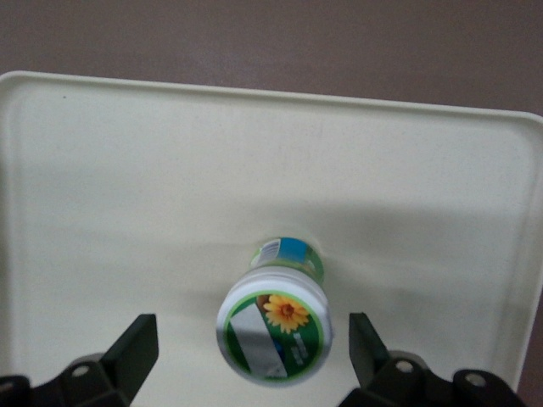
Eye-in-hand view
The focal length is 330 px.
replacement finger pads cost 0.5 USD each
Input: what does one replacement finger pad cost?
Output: 0.5 USD
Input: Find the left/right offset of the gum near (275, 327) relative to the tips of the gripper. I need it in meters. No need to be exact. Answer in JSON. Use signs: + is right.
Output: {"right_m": 0.01}
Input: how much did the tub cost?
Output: can't tell from the photo
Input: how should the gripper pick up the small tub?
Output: Close the fingers gently around its sides so the plastic doesn't get squashed.
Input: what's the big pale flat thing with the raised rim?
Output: It's a tray.
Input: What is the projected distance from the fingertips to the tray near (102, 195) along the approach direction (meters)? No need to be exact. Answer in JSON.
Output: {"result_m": 0.09}
